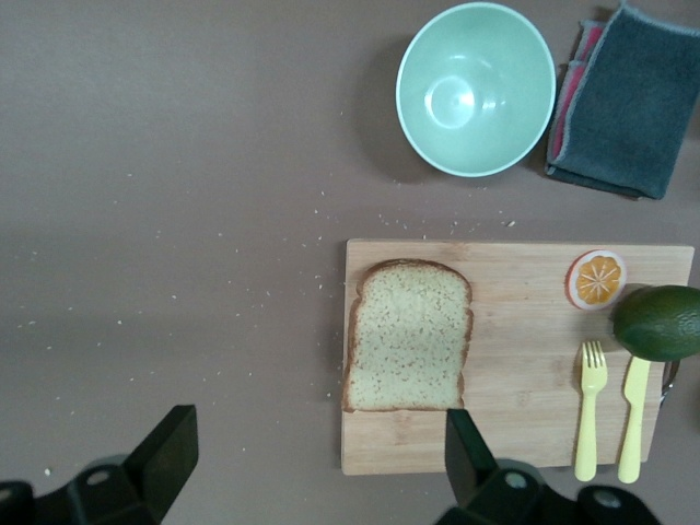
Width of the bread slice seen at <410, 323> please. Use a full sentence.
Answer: The physical width of the bread slice seen at <410, 323> comes out to 10.9 centimeters.
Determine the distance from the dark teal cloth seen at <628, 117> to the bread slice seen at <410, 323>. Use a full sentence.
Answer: The bread slice seen at <410, 323> lies at a distance from the dark teal cloth seen at <628, 117> of about 25.6 centimeters.
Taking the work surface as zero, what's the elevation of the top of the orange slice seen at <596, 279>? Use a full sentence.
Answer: Measured up from the work surface, the highest point of the orange slice seen at <596, 279> is at 1.8 centimeters.
